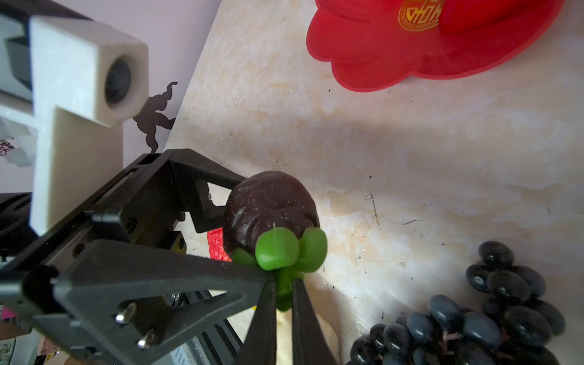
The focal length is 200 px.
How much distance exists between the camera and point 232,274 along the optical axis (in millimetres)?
93

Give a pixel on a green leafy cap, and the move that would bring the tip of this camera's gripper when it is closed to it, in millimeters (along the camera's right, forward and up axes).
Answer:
(277,250), offset (-4, -2, 19)

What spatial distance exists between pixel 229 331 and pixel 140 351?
0.773ft

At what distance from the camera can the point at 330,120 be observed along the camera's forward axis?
0.274 meters

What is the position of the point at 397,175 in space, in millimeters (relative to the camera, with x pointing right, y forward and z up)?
(116, 210, 0)

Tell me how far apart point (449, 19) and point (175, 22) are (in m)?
0.652

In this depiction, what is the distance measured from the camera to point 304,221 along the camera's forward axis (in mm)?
110

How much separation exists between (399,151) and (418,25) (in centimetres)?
13.7

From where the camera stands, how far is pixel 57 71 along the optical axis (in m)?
0.072

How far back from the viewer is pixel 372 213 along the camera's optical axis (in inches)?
8.51

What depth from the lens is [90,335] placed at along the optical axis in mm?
88

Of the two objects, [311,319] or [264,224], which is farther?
[264,224]

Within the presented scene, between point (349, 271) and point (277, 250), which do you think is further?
point (349, 271)

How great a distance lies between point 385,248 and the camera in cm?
20.2

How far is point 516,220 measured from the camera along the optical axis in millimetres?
154

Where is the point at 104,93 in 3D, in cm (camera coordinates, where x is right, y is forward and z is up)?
(-7.2, 8.2, 3.0)

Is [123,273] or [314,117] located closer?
[123,273]

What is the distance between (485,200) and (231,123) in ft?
1.260
